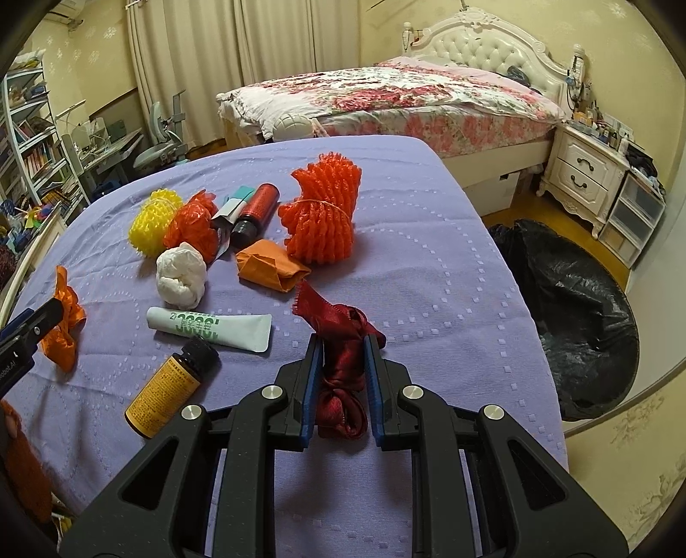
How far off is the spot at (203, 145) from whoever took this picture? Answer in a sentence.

The distance from the camera to the spot at (203, 145) is 232.9 centimetres.

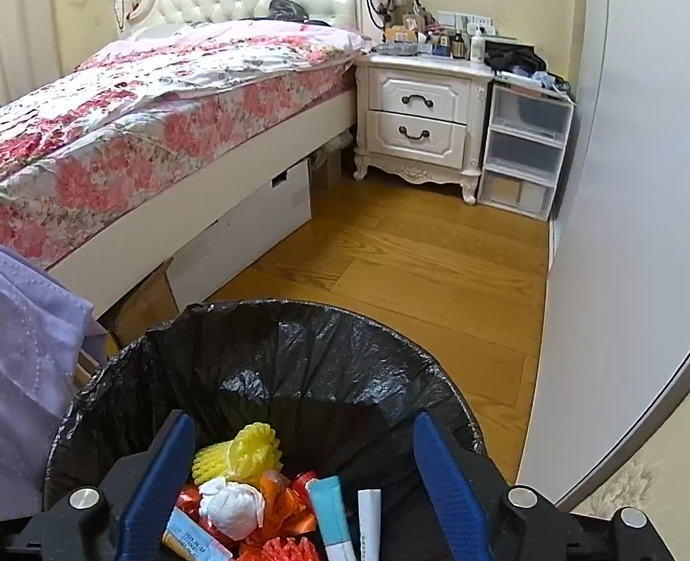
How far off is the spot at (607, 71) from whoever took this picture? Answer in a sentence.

The distance from the camera to the spot at (607, 71) is 75.4 centimetres.

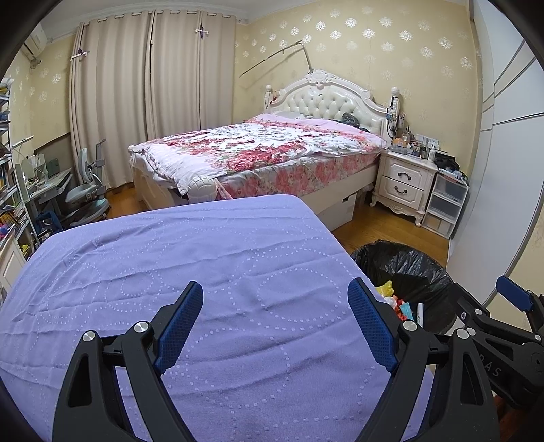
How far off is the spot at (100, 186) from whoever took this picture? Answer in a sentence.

The distance from the camera to the spot at (100, 186) is 160.9 centimetres.

